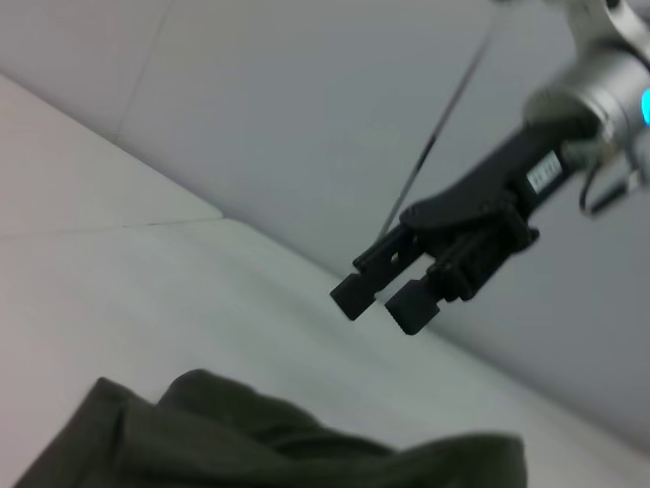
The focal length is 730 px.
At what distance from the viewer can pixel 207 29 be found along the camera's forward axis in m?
0.818

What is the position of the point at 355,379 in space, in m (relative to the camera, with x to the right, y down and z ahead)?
(0.025, 0.110, 0.586)

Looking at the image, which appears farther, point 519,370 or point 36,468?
point 519,370

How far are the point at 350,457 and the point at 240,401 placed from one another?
7.6cm

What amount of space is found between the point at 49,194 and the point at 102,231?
6.7cm

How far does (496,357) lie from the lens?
0.773m

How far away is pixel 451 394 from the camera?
650 millimetres

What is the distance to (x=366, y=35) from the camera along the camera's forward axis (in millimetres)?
758

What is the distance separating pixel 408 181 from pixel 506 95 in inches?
5.06

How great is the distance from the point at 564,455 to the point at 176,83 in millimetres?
568

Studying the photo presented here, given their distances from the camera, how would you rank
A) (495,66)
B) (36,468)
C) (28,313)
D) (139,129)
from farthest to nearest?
(139,129)
(495,66)
(28,313)
(36,468)

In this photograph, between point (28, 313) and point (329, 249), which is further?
point (329, 249)

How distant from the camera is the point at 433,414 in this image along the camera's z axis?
1.944ft

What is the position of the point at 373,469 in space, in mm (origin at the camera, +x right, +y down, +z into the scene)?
(28, 130, 419)

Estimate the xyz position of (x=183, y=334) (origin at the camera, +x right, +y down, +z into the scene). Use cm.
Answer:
(-10.2, 6.5, 52.3)

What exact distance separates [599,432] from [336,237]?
33.6 cm

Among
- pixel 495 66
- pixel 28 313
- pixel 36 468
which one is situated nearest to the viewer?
pixel 36 468

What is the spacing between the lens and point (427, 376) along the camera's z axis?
2.182ft

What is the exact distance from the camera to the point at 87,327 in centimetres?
47.1

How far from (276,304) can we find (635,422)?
385mm

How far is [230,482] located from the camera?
385 mm

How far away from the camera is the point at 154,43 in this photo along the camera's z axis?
33.23 inches
